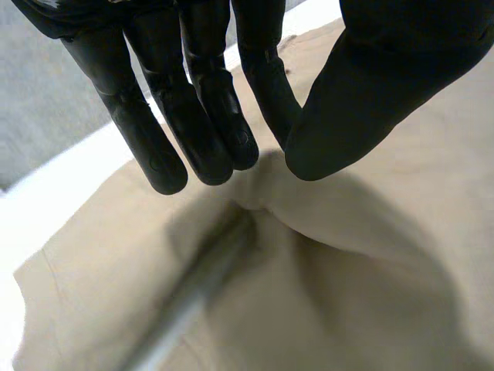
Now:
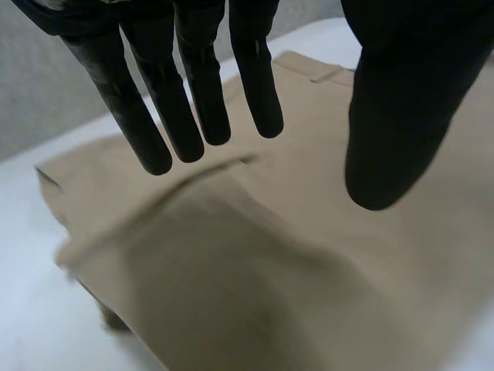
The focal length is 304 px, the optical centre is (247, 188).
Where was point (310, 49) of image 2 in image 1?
out of view
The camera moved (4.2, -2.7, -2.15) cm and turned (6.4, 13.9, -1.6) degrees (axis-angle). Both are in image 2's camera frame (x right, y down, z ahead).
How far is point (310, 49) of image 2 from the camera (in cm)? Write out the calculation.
Same point in image 1: out of view, so can't triangulate
Estimated depth ≈ 77.7 cm
